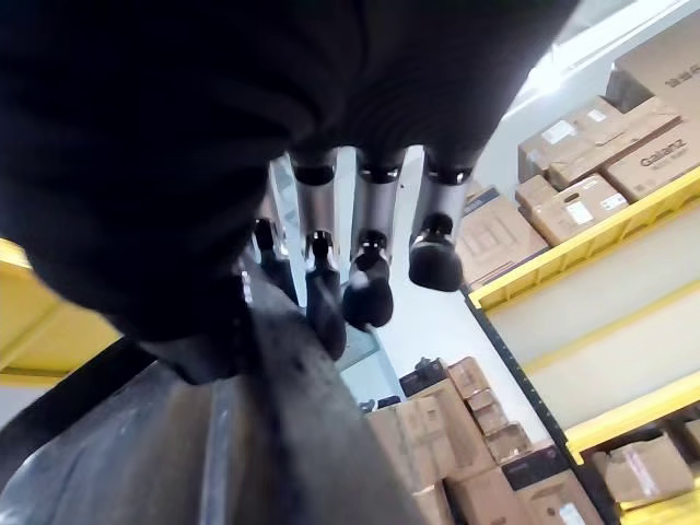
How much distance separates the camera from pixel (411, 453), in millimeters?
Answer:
It's 1194mm away.
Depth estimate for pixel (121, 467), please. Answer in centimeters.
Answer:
Somewhere near 16.4cm.
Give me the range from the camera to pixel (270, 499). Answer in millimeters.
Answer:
I'd estimate 99mm.
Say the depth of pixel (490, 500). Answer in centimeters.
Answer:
Pixel (490, 500) sits about 128.5cm away.
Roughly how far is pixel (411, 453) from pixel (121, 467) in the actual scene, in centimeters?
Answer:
120.6cm
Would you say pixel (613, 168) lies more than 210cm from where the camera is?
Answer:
No
